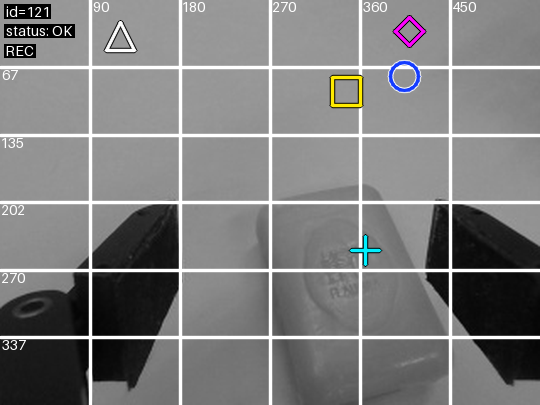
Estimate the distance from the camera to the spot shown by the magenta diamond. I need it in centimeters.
25.9

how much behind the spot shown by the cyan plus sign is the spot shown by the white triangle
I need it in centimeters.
11.8

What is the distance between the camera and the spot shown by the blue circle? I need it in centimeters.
23.2

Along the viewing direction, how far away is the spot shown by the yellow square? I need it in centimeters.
22.3

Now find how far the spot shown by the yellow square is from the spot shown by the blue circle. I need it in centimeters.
4.1

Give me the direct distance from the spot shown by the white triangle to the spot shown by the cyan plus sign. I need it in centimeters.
22.5

